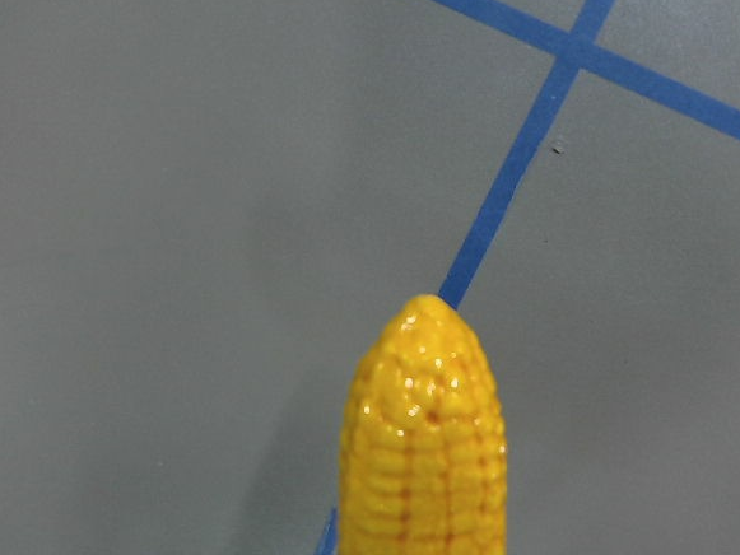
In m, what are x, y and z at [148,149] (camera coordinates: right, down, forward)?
(-0.095, -0.055, 0.249)

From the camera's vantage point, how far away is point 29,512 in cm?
26.7

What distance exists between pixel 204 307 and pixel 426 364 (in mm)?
144

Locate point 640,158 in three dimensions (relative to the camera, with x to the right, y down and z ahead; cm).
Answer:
(10.7, -4.7, 23.3)

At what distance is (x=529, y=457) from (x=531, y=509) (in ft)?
0.07

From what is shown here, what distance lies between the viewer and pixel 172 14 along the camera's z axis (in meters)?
0.24

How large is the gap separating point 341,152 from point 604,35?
11.4 centimetres

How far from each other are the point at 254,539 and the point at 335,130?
0.18 meters

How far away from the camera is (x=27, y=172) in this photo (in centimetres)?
25.5

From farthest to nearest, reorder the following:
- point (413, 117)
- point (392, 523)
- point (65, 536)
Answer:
point (65, 536) > point (413, 117) > point (392, 523)

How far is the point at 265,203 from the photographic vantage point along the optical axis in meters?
0.25

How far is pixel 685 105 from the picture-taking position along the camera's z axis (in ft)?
0.76

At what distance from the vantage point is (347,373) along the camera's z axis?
0.819 ft

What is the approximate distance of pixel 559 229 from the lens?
0.24 m

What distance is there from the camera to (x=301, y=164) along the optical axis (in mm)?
244

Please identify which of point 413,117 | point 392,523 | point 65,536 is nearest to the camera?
point 392,523

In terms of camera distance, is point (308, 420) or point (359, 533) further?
point (308, 420)

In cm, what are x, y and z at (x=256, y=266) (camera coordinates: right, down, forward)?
(-4.8, -0.5, 24.9)

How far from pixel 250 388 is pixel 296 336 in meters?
0.03

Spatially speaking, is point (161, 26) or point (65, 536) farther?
point (65, 536)

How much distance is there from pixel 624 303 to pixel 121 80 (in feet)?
0.75

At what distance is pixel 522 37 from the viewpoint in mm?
233
